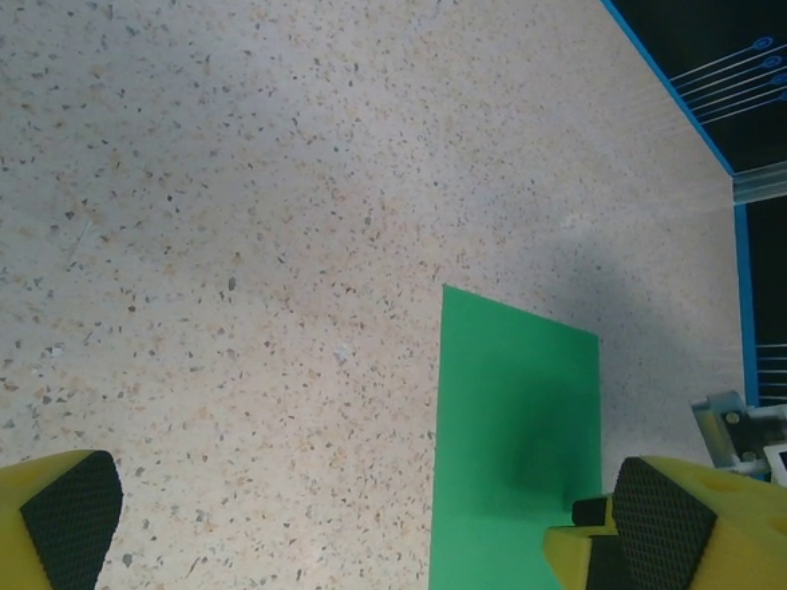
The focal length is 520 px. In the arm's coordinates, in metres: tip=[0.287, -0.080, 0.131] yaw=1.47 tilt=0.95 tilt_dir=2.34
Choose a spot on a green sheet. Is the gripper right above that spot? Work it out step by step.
Green sheet: at (517, 415)
Where the gripper would land: (135, 434)
Error right in the image ≈ 0.236 m
Error up in the image ≈ 0.000 m
Image right, in the arm's axes = (cos(yaw), sin(yaw)) = (cos(1.47), sin(1.47)) = (0.101, 0.995)
Image up, in the arm's axes = (-sin(yaw), cos(yaw)) = (-0.995, 0.101)
Move = error right × image right + error up × image up = 0.236 × (0.101, 0.995) + 0.000 × (-0.995, 0.101) = (0.024, 0.235) m
New position = tip + move = (0.287, -0.080) + (0.024, 0.235) = (0.311, 0.155) m
Distance to move = √(0.024² + 0.235²) = 0.236 m
Lined up (within 0.02 m)? 0.236 ≥ 0.02, so no
